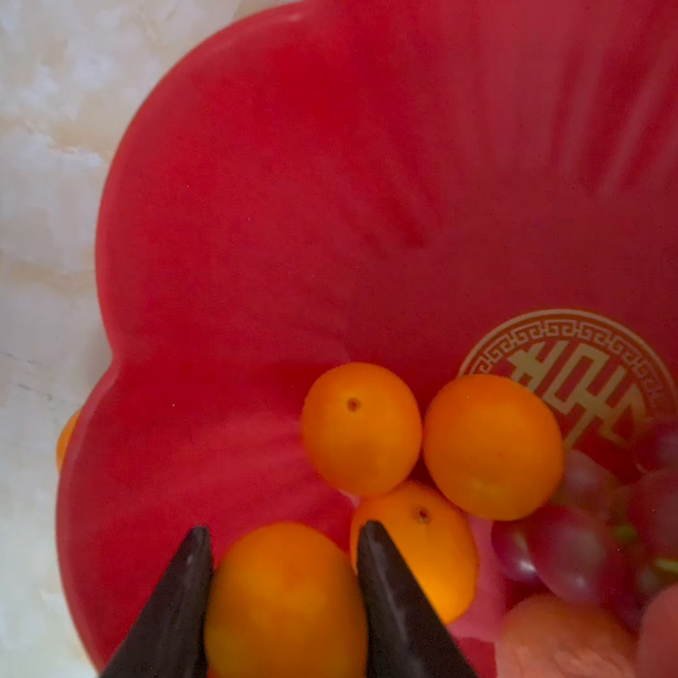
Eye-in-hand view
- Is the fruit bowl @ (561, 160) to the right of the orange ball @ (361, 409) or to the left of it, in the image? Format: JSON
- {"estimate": "right"}
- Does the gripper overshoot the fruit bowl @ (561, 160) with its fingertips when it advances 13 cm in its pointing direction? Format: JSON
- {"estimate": true}
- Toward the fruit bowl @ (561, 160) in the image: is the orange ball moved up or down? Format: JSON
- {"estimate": "up"}
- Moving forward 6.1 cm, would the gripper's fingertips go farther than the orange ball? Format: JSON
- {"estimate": true}
